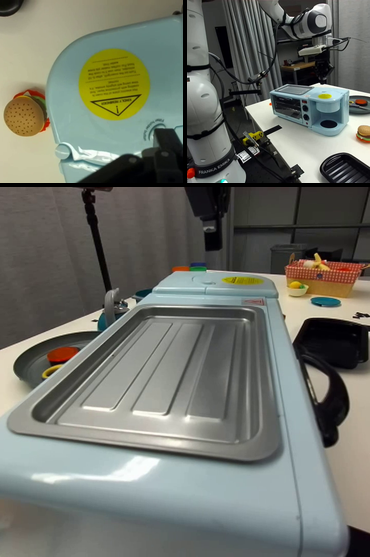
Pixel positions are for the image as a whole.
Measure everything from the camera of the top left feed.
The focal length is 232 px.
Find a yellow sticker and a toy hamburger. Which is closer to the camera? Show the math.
Yellow sticker: pixel (114, 84), depth ~ 21.0 cm
Toy hamburger: pixel (24, 116), depth ~ 37.2 cm
Comparison: 21.0 < 37.2
Answer: yellow sticker
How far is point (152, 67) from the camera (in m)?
0.205
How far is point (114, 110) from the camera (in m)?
0.216
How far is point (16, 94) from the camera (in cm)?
42.3
